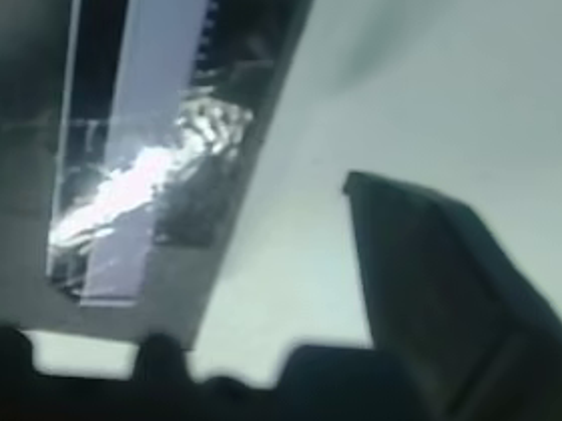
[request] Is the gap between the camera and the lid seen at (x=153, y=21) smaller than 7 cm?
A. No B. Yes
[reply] A. No
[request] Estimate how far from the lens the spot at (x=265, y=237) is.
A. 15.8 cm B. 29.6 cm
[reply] A. 15.8 cm
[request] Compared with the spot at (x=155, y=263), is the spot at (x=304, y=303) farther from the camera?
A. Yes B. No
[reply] A. Yes
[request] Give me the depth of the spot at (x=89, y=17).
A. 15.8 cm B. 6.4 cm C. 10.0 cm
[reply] C. 10.0 cm
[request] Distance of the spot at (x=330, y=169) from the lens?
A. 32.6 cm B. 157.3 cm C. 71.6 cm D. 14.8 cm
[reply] D. 14.8 cm
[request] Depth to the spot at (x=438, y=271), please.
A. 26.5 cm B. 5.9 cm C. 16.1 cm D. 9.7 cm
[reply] D. 9.7 cm
